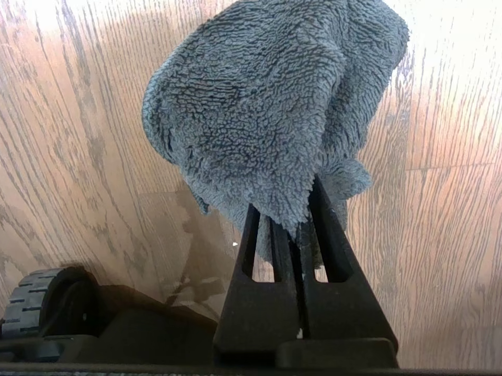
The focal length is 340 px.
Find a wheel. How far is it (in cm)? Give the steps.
Location: (52, 307)
Opposite edges: (8, 304), (97, 299)
Size in pixels = sqrt((97 - 8)^2 + (304 - 299)^2) = 89 px
Actual size: about 12.8 cm
Distance from the camera = focal length * actual size / size in pixels = 340 * 12.8 / 89 = 48.9 cm
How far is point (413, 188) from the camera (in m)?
0.474
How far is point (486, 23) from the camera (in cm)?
39.9
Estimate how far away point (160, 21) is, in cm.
40.0
